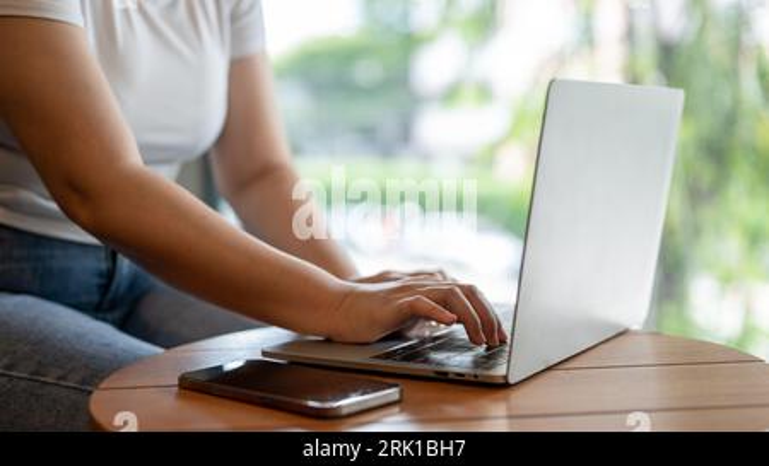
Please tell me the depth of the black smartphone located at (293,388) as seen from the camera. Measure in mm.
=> about 1034 mm
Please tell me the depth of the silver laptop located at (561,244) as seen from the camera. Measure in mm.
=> about 1052 mm
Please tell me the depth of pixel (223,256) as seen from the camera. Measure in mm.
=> about 1168 mm
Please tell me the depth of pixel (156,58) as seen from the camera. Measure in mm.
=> about 1433 mm
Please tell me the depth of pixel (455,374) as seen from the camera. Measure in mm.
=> about 1076 mm
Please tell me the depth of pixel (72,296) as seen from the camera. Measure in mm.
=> about 1425 mm
